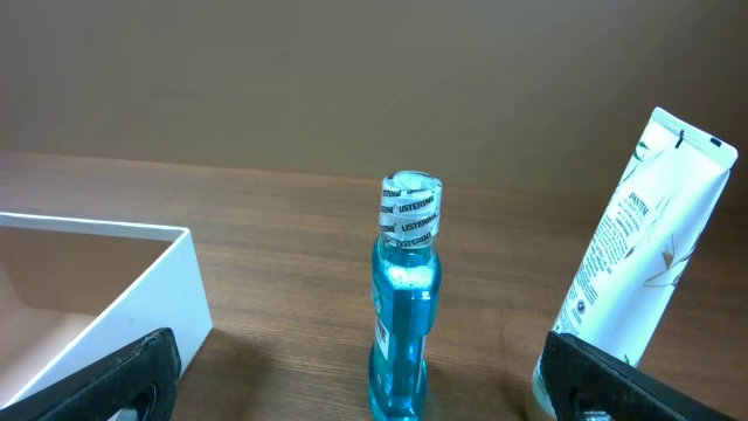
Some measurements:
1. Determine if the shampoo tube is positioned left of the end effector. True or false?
False.
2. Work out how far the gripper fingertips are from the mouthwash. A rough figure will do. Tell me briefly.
105 mm in a straight line.
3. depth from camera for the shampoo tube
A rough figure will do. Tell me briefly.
About 180 mm.
